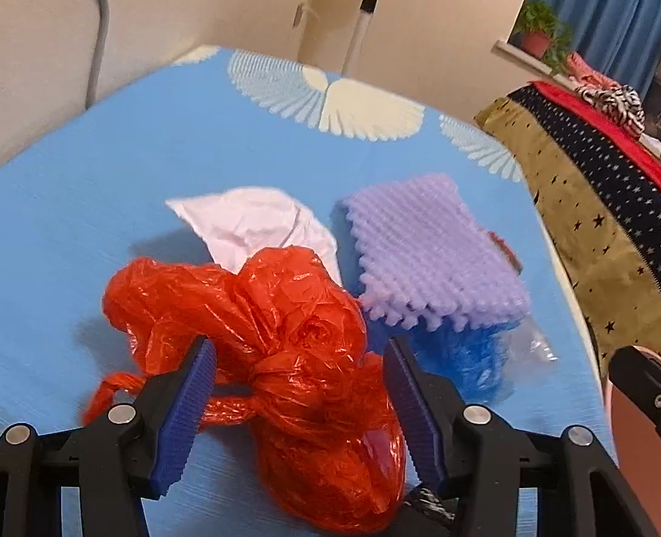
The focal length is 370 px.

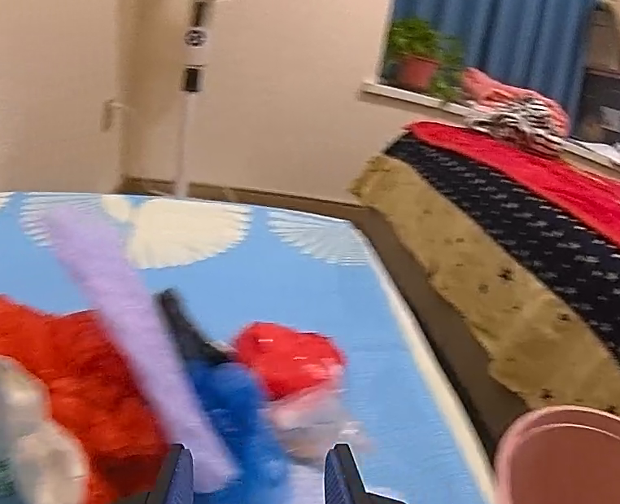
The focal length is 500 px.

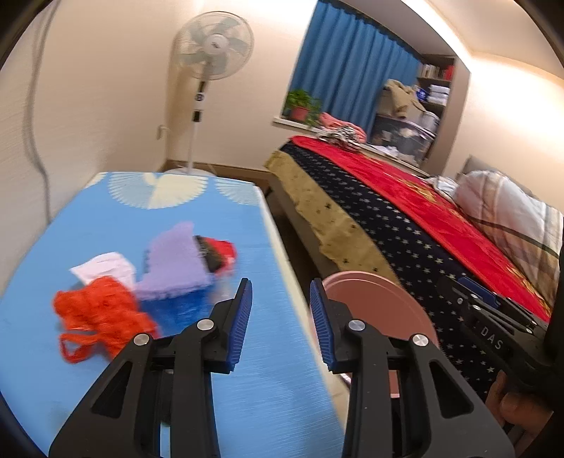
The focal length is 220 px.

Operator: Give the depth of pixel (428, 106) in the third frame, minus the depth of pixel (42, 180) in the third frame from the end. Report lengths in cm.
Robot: 176.8 cm
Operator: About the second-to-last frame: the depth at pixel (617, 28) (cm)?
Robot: 195.0 cm
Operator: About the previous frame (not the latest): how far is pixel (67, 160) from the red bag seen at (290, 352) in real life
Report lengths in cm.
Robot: 81.0 cm
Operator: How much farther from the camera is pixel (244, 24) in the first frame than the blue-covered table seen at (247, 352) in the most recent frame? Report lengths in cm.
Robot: 40.3 cm
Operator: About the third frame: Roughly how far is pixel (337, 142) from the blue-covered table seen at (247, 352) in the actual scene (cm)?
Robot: 98.5 cm
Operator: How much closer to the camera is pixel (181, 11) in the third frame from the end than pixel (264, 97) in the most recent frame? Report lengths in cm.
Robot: 97.9 cm
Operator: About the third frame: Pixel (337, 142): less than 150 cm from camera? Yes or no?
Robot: yes
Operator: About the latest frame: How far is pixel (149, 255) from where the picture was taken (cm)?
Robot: 26.6 cm
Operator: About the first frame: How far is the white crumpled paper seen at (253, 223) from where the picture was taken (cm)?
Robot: 18.4 cm
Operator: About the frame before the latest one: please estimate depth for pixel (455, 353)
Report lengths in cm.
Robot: 78.3 cm
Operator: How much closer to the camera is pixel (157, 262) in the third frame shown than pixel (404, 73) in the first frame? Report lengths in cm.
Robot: 110.4 cm
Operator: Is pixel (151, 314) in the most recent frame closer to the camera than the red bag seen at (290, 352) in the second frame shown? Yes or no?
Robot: yes
